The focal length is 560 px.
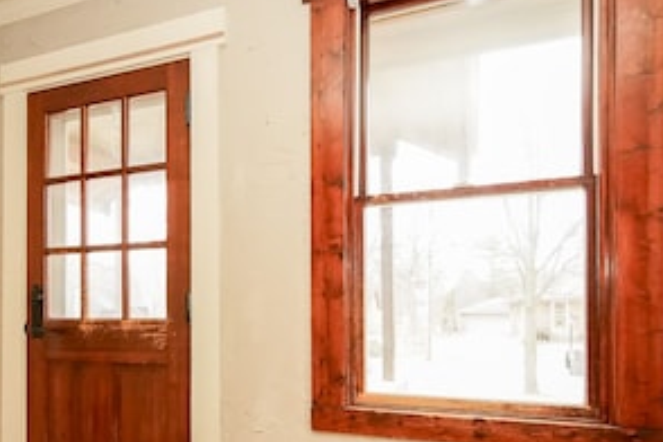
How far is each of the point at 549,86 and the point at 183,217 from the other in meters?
1.34

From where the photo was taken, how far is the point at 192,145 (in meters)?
2.23

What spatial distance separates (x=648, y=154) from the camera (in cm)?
188

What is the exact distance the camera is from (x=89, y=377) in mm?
2240

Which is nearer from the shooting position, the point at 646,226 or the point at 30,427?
the point at 646,226

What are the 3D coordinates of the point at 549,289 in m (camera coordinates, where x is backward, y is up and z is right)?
(-2.01, -0.24, 0.67)

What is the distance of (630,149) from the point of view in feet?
6.23

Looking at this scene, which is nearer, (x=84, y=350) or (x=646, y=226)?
(x=646, y=226)

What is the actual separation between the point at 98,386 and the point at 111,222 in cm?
72

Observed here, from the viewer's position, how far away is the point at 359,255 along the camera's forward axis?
2094 millimetres

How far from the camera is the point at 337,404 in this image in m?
1.97

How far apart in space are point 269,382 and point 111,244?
919 millimetres

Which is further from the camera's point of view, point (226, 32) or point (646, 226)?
point (226, 32)

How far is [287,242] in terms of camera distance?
2.12 metres

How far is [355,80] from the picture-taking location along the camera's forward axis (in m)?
2.17

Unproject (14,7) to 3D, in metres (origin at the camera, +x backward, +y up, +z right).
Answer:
(-2.57, 1.00, -1.51)

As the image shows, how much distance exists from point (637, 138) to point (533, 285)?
1.65 feet

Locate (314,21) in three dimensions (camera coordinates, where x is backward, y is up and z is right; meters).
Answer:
(-2.20, 0.70, -0.10)

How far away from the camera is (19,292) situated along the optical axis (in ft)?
7.74

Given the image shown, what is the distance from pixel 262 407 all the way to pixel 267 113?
111 cm

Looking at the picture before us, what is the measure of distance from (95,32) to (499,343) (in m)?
2.07
